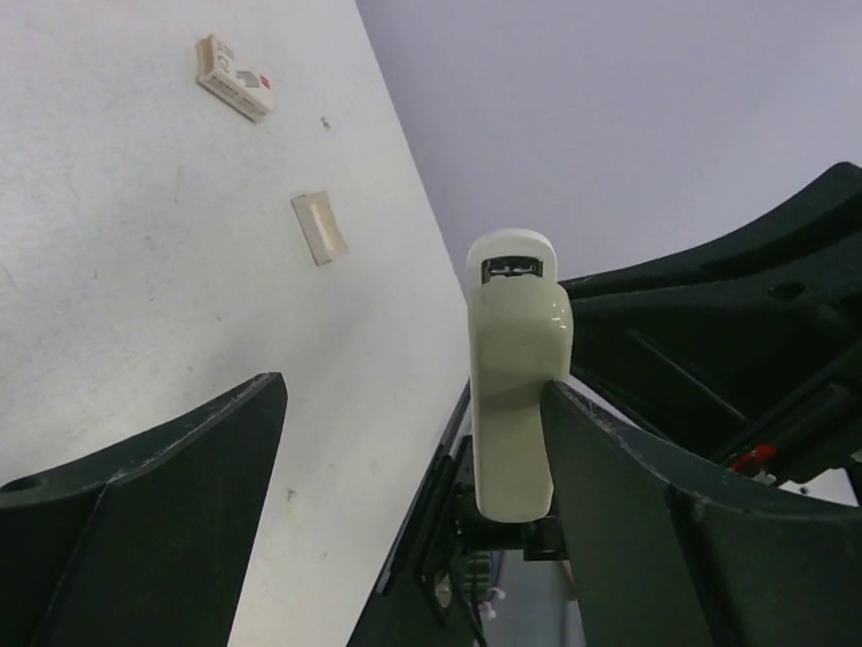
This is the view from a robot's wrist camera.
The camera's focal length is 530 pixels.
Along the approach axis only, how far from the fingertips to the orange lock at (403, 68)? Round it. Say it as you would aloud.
Not in the image.
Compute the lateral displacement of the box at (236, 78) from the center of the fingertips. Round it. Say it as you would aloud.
Left: twelve centimetres.
